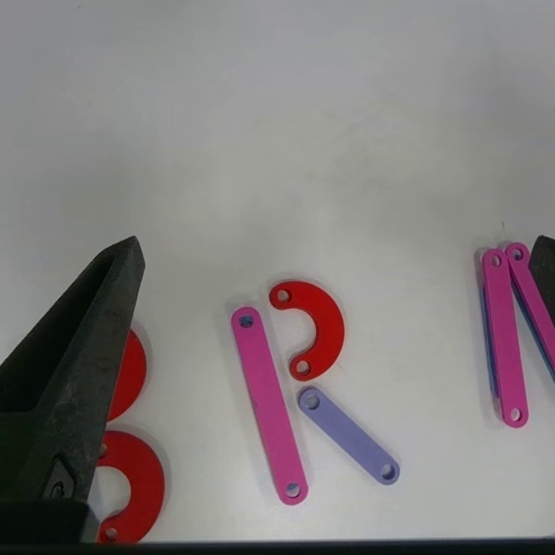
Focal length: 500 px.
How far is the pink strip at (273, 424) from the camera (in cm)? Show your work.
True size ~ 13.1 cm
Endpoints: (242, 308), (295, 503)
Size in the image = sqrt((295 - 242)**2 + (503 - 308)**2) = 202 px
Distance from the camera = focal length * true size / size in the image = 500 * 13.1 / 202 = 32.4 cm
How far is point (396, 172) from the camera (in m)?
0.377
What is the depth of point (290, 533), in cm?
32.4
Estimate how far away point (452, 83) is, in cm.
39.9
